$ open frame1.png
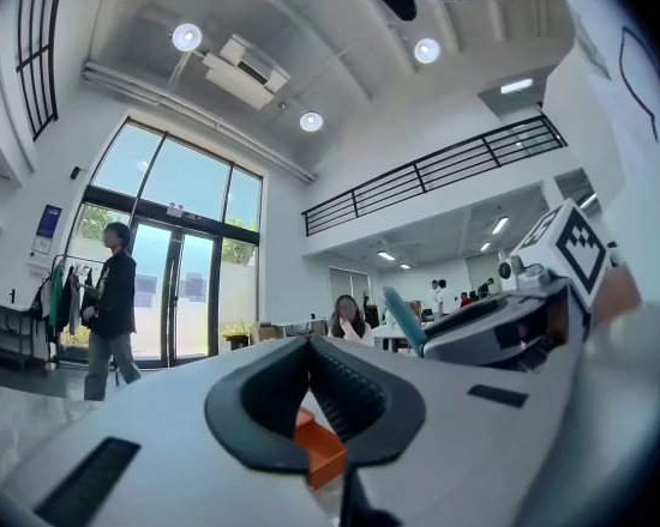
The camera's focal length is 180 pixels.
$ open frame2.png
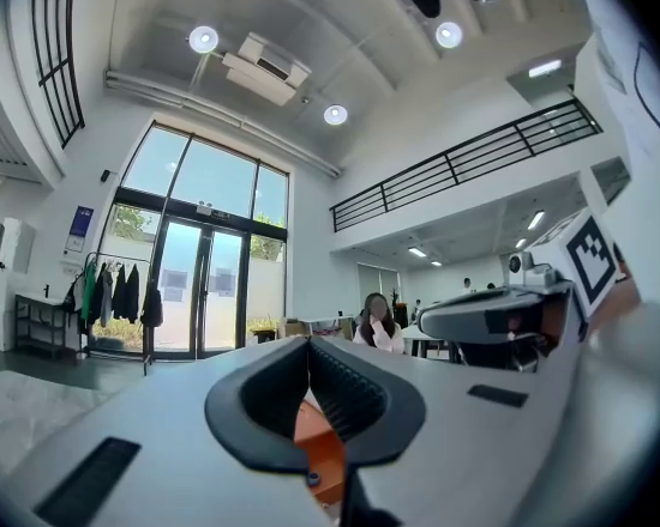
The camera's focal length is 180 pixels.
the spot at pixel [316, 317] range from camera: 3.96 meters.
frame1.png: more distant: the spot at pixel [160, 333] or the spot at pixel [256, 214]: The spot at pixel [256, 214].
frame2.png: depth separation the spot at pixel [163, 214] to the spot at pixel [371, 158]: 1.85 meters.
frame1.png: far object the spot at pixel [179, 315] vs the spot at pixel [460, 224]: The spot at pixel [460, 224].
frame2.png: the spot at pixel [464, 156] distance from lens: 2.69 meters.
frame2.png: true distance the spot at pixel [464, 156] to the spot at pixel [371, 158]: 2.13 meters.
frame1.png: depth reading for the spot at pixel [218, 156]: 3.23 meters.
